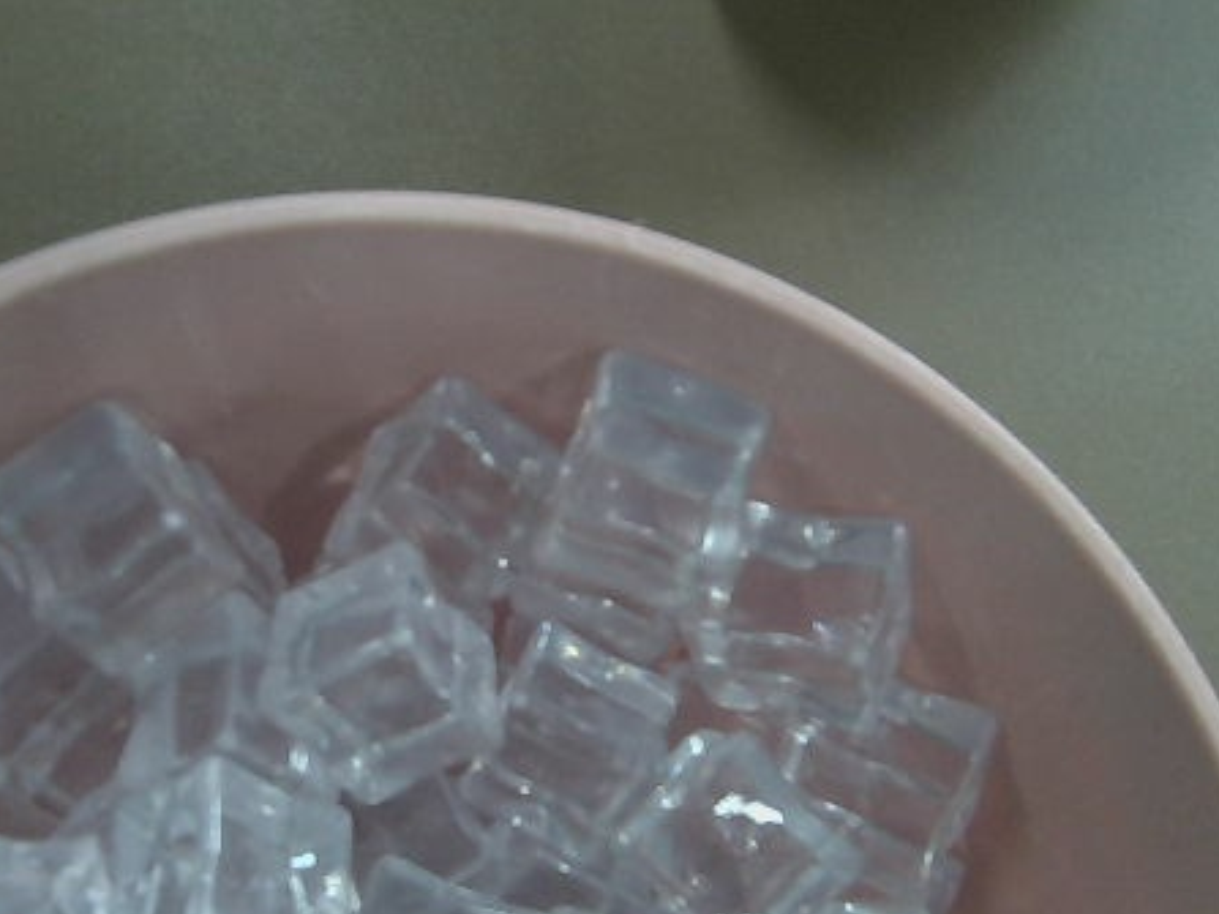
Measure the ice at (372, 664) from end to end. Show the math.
Actual size ~ 2.8 cm
Edges: (329, 574), (425, 776)
Size in pixels = sqrt((425 - 329)**2 + (776 - 574)**2) = 224 px
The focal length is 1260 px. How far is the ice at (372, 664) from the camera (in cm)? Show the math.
Distance = focal length * actual size / size in pixels = 1260 * 2.8 / 224 = 15.8 cm
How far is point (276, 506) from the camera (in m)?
0.174
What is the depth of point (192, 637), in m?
0.159
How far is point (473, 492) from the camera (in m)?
0.162
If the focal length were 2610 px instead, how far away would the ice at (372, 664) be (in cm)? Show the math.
Distance = focal length * actual size / size in pixels = 2610 * 2.8 / 224 = 32.6 cm
